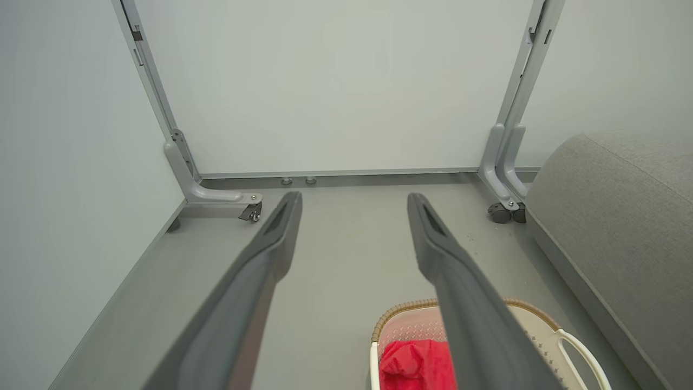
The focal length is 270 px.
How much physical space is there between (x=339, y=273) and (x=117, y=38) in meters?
0.689

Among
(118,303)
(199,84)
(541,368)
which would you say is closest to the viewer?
(541,368)

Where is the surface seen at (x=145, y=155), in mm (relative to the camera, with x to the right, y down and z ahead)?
(-459, -69, 595)

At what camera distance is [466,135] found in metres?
0.831

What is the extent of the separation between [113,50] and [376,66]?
0.572 m

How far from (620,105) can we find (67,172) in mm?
1386

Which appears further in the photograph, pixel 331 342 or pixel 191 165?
pixel 191 165

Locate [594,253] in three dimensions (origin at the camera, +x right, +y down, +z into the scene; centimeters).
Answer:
(46.6, 12.7, 48.0)

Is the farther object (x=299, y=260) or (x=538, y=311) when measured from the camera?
(x=299, y=260)

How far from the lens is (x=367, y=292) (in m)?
0.616

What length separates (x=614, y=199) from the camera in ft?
1.484

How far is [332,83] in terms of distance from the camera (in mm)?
718

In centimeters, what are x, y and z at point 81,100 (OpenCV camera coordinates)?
(-45.6, -14.7, 43.4)

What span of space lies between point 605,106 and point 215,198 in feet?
3.978

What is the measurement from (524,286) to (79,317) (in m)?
0.906

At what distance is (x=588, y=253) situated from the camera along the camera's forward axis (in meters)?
0.493

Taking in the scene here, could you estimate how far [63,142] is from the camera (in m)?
0.406

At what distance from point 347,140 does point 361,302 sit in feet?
1.514

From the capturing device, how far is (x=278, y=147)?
81.8 centimetres

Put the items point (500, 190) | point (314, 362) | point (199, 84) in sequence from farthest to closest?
point (500, 190) → point (199, 84) → point (314, 362)

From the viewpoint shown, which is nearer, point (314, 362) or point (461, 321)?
point (461, 321)

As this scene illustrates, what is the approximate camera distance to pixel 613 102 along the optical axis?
0.782 meters

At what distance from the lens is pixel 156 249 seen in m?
0.716
